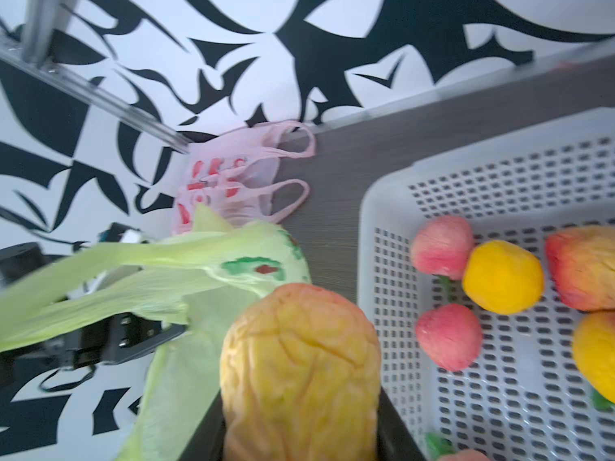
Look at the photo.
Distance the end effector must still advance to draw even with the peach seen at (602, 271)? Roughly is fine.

approximately 11cm

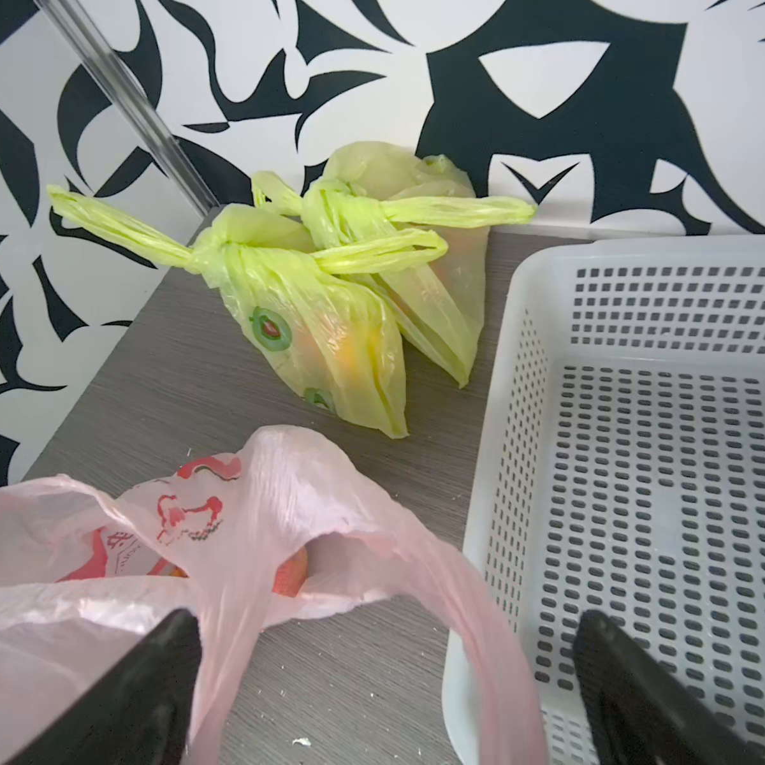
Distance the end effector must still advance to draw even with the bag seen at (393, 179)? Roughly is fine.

approximately 41cm

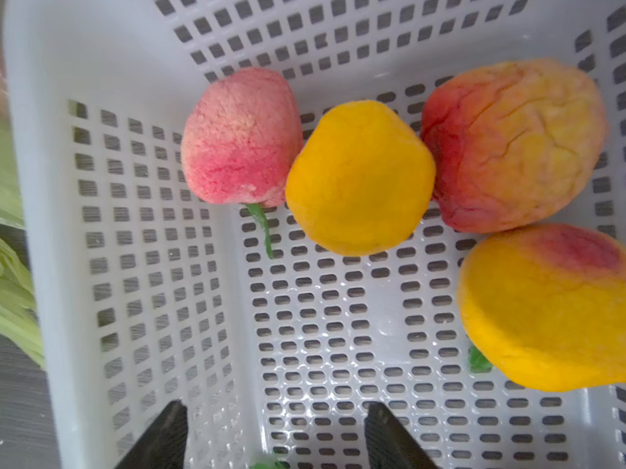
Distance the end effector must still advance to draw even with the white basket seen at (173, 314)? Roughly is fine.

approximately 6cm

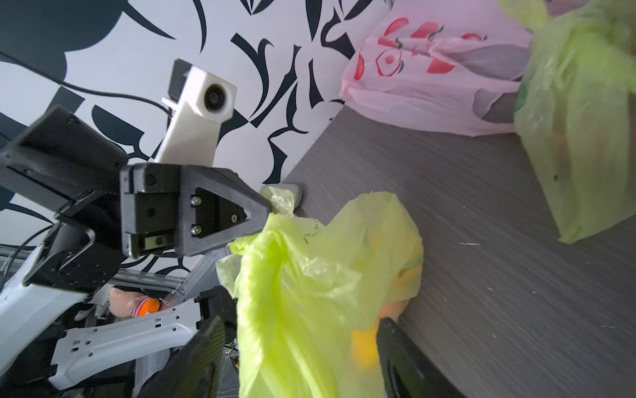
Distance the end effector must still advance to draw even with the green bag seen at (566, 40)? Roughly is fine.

approximately 19cm

